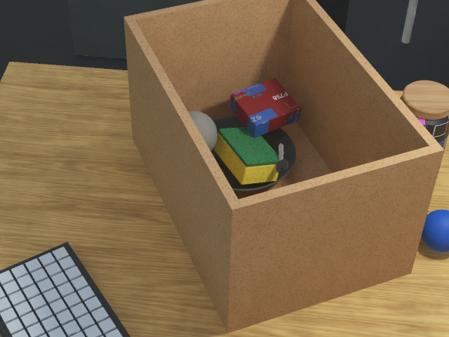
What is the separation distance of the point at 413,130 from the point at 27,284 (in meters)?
0.51

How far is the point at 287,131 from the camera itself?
1.32m

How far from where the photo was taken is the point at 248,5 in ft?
3.95

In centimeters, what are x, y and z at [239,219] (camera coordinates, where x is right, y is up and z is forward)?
(1.6, -5.4, 91.6)

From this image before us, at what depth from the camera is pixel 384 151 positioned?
1.08 meters

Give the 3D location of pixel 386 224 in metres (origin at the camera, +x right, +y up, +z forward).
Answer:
(0.193, -0.067, 1.029)

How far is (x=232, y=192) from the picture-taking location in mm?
919

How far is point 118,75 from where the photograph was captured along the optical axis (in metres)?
1.42

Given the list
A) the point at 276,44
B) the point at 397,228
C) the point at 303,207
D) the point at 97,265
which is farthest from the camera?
the point at 276,44

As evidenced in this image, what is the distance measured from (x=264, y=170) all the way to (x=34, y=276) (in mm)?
339

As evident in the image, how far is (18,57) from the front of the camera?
2.82 meters

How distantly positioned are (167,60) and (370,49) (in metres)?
1.78

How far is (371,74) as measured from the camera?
1.07m

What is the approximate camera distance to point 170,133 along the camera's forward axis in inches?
42.08

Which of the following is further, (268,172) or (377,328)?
(268,172)

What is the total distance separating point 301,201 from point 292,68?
0.41m
